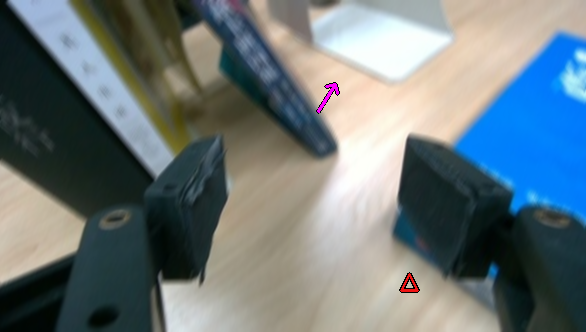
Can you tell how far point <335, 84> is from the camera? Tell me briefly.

In camera coordinates, point <335, 84> has a depth of 27.0 centimeters.

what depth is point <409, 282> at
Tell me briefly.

The distance between the lens and point <409, 282> is 16.3 centimeters.

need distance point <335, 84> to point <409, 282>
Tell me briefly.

In the real scene, point <335, 84> and point <409, 282> are separated by 17.3 centimeters, point to point.

